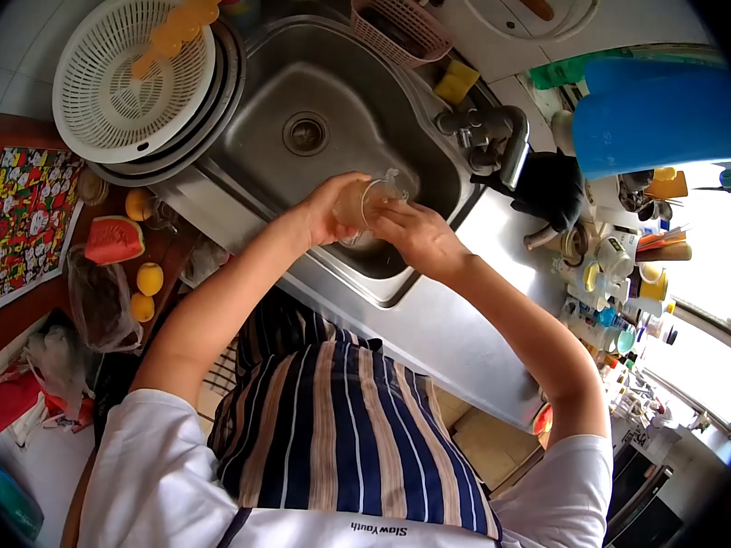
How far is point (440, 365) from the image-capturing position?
0.653m

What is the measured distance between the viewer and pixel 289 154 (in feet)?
1.923

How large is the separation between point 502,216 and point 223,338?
1.071 m

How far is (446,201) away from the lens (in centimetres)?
58.1

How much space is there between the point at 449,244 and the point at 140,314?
0.636 metres

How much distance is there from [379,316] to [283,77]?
57.6 centimetres

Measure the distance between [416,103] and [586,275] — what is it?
1.795 feet

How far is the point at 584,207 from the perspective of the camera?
0.481m

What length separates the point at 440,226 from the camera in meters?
0.340

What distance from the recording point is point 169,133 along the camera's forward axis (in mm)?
233

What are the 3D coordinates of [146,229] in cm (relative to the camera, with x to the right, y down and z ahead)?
(-47.3, -9.2, 46.6)

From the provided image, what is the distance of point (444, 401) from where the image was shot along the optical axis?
1.837 meters

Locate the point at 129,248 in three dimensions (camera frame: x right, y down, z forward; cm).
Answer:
(-47.5, -4.7, 41.7)

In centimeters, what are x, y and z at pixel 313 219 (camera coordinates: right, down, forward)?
(-6.4, -6.7, 33.7)

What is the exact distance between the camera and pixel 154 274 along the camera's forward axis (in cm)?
49.0

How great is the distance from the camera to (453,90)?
1.407 ft
